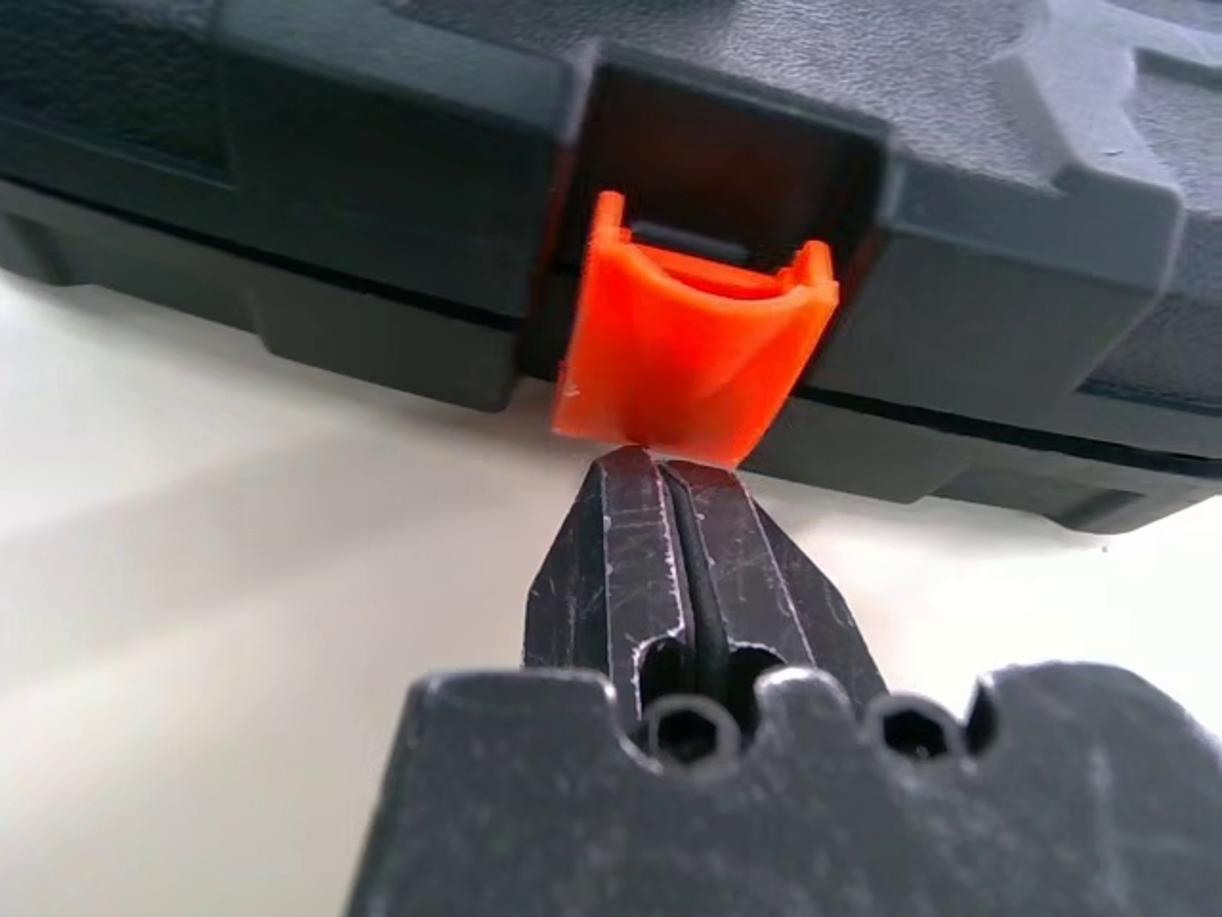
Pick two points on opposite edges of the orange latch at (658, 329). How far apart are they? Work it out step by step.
Physical size ≈ 2.6 cm
Endpoints: (576, 310), (804, 365)
Size in the image = √((804 − 576)² + (365 − 310)²) = 235 px
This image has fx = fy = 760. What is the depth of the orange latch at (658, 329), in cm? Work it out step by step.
Depth = focal length × physical size / size in the image = 760 × 2.6 / 235 = 8.4 cm
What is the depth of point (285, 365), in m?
0.130
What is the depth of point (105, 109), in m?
0.080
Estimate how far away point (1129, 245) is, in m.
0.082
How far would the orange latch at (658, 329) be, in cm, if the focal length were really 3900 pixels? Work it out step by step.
Depth = focal length × physical size / size in the image = 3900 × 2.6 / 235 = 43.1 cm
